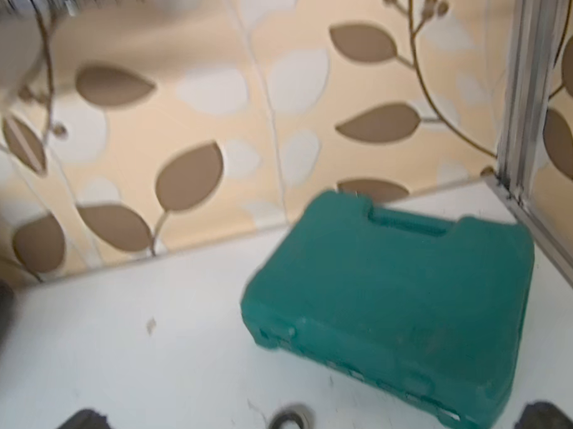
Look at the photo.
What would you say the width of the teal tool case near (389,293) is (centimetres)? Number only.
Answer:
24.0
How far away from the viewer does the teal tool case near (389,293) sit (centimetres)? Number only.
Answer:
37.5
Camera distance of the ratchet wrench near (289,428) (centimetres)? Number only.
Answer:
35.5
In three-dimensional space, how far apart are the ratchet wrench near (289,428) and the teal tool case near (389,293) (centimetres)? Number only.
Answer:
13.7
